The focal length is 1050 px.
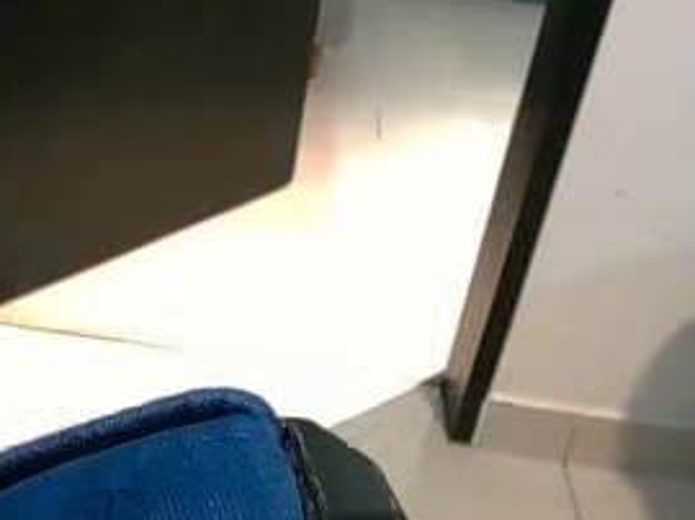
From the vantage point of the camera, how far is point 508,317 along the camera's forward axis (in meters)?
1.271

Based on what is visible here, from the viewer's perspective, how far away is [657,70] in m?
1.135

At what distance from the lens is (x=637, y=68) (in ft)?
3.721

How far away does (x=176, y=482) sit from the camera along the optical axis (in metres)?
0.086

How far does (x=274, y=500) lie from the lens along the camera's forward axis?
81mm

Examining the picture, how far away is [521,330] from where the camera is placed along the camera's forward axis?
1282 millimetres

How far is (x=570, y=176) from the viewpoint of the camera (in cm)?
119.1

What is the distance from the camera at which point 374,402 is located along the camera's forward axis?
4.550 ft

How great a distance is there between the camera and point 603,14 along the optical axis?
3.663 feet
